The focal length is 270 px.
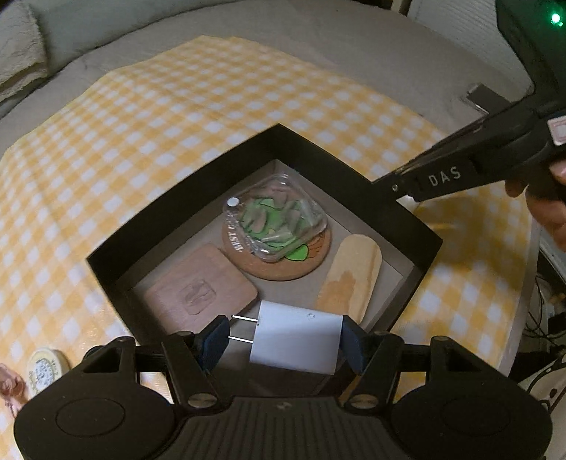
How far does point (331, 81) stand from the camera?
42.8 cm

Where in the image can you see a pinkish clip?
[6, 384]

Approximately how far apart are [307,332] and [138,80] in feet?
1.657

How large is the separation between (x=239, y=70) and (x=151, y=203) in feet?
1.219

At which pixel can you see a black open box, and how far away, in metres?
(361, 180), 0.213 metres

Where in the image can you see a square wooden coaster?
(199, 288)

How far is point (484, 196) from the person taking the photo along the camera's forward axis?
1.018 feet

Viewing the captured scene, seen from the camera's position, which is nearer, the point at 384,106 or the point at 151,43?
the point at 384,106

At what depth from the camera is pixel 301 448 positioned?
4.1 cm

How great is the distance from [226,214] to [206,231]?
1.02 inches

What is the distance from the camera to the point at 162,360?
84 millimetres

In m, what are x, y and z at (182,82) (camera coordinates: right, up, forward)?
(-0.171, 0.258, 0.402)

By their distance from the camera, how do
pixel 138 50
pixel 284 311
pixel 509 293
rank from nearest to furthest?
1. pixel 284 311
2. pixel 509 293
3. pixel 138 50

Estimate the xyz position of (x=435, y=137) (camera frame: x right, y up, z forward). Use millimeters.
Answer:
(240, 152, 371)

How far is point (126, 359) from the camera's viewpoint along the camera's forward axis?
2.85 inches

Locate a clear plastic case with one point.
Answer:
[280, 218]

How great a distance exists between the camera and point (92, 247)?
23.0 cm

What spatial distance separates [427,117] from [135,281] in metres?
0.486

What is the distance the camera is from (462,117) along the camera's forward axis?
0.429 metres

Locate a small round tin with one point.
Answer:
(45, 369)

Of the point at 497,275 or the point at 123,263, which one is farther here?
the point at 497,275

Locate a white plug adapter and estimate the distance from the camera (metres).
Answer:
[296, 339], 0.128 metres

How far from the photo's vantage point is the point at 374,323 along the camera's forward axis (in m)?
0.209
